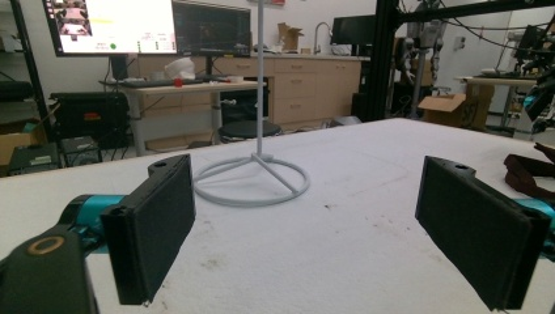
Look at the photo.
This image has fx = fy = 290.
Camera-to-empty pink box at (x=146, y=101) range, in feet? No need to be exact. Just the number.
no empty pink box in this image

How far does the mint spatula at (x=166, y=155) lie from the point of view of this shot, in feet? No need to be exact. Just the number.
can't see any mint spatula

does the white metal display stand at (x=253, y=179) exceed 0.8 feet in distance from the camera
yep

